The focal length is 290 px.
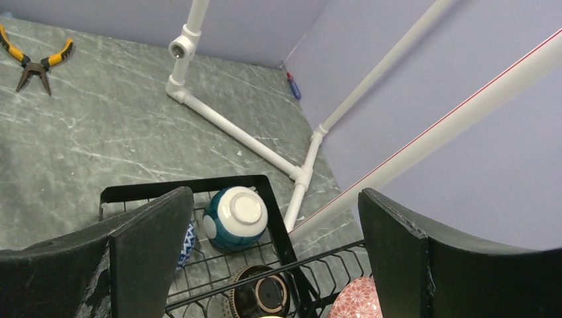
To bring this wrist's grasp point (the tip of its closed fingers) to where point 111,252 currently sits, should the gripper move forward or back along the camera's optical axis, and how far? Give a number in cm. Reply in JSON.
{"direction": "back", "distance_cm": 6.8}

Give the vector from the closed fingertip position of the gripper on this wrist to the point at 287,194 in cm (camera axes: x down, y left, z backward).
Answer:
(6.7, -0.8, -52.4)

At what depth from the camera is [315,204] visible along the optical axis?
0.70m

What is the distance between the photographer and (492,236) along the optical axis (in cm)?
52.4

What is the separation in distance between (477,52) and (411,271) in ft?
2.00

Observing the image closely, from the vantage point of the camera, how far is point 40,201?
1.362 feet

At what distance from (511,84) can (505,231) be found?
0.37 metres

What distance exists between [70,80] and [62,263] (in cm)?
62.6

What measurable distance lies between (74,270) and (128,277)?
0.03 m

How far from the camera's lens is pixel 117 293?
0.274 ft

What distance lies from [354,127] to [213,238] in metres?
0.47

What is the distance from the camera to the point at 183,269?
0.47 metres

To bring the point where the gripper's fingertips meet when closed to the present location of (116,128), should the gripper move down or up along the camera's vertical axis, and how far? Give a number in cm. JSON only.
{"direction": "up", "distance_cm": 7.4}

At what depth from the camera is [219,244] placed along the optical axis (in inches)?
19.05

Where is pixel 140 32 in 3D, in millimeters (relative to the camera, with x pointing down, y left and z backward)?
(-300, 350, -685)

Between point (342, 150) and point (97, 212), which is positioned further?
point (342, 150)

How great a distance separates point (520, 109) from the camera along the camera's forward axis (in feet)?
1.63

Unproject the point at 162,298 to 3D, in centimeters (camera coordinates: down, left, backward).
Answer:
(5.7, 5.0, -11.5)

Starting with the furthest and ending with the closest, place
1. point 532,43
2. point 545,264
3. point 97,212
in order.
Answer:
point 532,43, point 97,212, point 545,264

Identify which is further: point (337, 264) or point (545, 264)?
point (337, 264)

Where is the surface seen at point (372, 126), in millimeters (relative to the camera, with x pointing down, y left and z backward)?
(-77, -215, -720)

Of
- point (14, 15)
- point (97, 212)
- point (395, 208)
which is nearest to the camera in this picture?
point (395, 208)

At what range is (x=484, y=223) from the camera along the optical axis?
0.54 meters

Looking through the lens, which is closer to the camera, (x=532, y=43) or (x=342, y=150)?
(x=532, y=43)

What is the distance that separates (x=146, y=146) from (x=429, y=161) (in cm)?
58.4

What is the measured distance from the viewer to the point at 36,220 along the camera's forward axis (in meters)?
0.40

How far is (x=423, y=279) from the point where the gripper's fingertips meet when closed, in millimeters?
84
